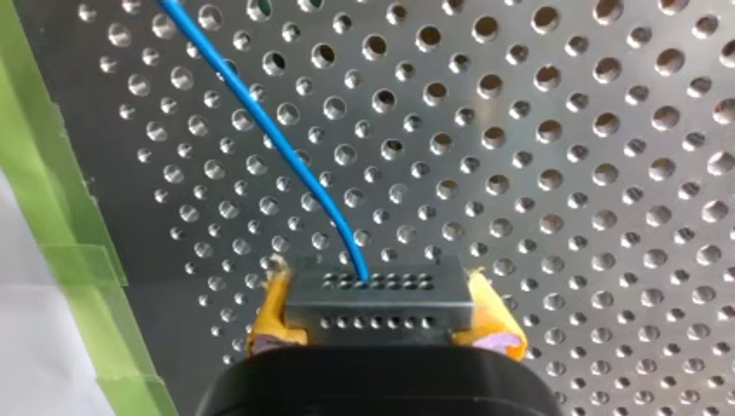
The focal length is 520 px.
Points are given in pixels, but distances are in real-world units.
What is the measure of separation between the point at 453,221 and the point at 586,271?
0.061 meters

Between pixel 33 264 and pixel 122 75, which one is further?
pixel 33 264

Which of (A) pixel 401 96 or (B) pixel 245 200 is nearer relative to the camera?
(A) pixel 401 96

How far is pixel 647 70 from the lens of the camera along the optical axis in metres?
0.182

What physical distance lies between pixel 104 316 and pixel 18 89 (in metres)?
0.125

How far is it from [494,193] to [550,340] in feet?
0.271

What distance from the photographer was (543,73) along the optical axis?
0.627 ft

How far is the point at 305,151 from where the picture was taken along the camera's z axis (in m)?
0.219

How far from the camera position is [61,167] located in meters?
0.244

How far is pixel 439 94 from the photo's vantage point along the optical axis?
20.2cm

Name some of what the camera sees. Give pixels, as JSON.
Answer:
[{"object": "blue cable", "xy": [286, 156]}, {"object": "grey connector", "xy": [378, 304]}]

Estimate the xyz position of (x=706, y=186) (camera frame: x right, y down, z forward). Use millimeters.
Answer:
(128, -14, 199)

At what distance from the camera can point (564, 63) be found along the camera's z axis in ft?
0.609

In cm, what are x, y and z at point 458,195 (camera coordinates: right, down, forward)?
(3.7, -1.2, 21.7)

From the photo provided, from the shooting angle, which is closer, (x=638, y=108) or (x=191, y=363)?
(x=638, y=108)

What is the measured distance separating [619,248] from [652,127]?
5.2cm

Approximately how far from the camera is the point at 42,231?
265 millimetres

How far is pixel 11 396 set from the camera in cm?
34.8
